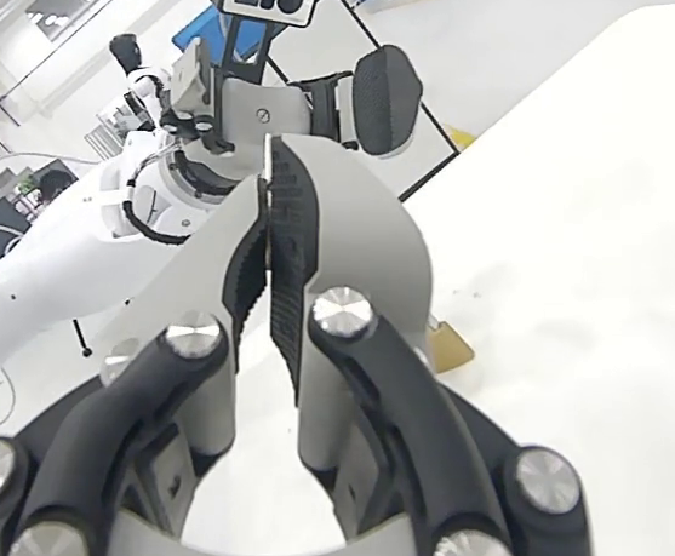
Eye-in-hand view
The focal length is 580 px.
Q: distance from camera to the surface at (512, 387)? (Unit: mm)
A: 373
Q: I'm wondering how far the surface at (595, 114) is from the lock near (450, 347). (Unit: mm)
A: 264
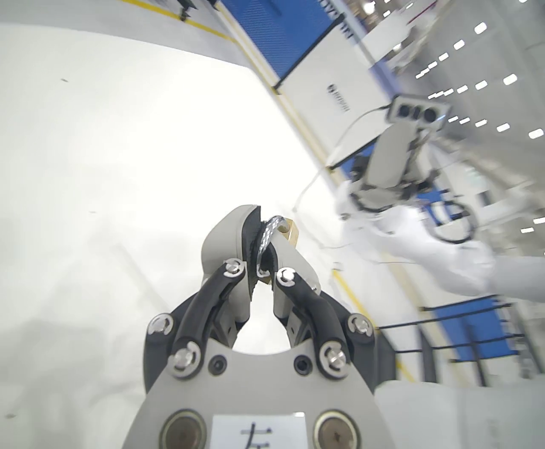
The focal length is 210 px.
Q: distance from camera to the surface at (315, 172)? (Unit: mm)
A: 692
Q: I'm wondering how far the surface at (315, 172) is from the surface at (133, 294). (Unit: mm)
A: 635
